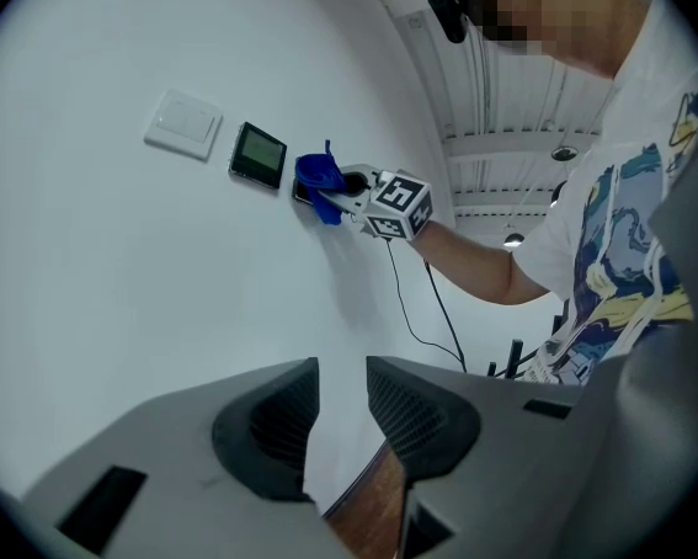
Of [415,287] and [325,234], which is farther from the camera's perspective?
[415,287]

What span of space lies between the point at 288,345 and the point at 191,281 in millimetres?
200

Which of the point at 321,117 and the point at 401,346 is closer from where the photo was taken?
the point at 321,117

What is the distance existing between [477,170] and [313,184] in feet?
12.473

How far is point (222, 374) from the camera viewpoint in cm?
22.3

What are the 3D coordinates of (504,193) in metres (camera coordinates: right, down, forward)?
(3.375, -1.779, 3.130)

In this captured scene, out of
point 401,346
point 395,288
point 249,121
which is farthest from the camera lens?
point 401,346

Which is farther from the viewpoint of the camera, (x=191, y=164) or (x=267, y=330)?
(x=267, y=330)

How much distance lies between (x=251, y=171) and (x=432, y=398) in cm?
32.0

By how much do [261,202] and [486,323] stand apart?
3859 millimetres

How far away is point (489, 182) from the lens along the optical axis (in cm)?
296.2

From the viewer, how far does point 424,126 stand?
1.421m

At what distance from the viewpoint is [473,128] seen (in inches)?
68.19

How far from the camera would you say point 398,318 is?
31.76 inches

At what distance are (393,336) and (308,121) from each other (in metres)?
0.789

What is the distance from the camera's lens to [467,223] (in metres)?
4.214

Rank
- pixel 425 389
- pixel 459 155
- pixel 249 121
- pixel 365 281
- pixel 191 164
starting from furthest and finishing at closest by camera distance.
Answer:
pixel 459 155 > pixel 365 281 > pixel 249 121 > pixel 191 164 > pixel 425 389

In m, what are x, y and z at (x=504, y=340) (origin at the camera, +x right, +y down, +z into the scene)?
(2.869, 1.163, 2.847)

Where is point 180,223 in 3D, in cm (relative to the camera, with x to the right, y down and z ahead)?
(-20.6, -6.6, 17.1)

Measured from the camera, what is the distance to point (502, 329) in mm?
2830

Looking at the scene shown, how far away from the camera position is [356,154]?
478 mm

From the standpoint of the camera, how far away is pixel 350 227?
1.533 feet

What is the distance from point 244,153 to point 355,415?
0.743 meters
